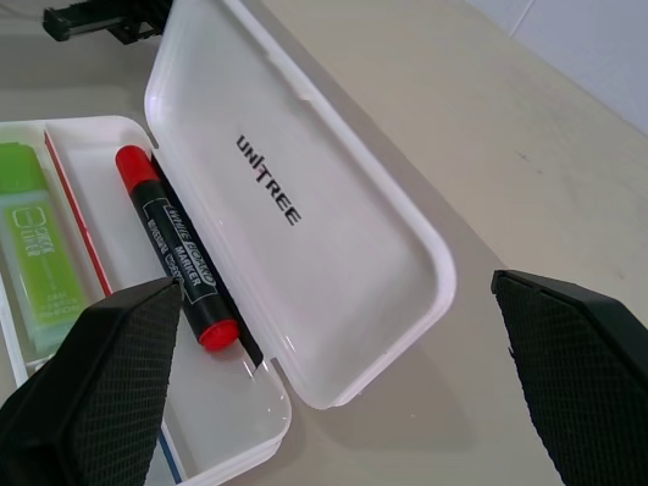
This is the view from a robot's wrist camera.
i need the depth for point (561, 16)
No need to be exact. Around 49 centimetres
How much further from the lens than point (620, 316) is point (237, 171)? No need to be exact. Around 14 centimetres
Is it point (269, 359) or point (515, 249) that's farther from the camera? Point (515, 249)
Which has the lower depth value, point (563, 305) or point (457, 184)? Point (563, 305)
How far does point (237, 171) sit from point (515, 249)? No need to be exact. Around 21 centimetres
